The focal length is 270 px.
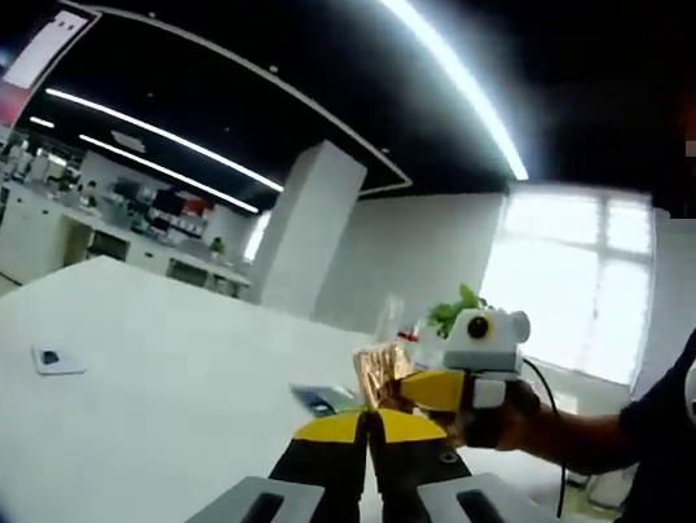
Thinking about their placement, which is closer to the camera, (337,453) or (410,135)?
(337,453)

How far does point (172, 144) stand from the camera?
413.5cm

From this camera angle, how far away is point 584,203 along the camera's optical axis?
192.6cm

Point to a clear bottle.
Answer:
[390, 317]

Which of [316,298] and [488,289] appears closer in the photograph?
[488,289]

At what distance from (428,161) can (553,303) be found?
2102 mm

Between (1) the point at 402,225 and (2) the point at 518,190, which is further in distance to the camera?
(1) the point at 402,225

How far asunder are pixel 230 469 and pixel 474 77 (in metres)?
2.18

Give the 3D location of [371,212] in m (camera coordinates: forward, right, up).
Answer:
(4.238, 0.367, 0.759)

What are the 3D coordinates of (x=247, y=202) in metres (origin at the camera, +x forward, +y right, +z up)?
(5.406, -2.099, 1.253)

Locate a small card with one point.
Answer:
[48, 359]

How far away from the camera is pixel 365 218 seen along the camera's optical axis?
429.3 cm

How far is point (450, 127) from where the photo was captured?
7.754 feet

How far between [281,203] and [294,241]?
619mm

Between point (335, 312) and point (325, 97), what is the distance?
9.451ft

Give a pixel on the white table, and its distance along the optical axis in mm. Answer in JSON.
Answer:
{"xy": [159, 412], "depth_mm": 184}

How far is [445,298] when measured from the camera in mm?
2764

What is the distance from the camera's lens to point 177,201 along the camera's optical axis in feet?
14.26

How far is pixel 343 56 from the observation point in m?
1.91

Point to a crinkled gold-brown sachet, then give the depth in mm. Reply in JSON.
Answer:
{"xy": [382, 373], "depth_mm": 143}

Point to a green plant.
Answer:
(457, 308)

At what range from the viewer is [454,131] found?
2.39 metres
